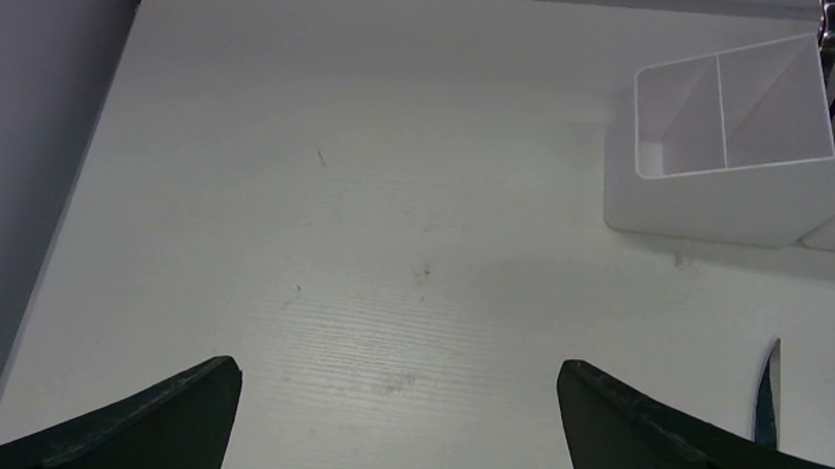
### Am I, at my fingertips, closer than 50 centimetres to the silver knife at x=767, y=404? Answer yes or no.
yes

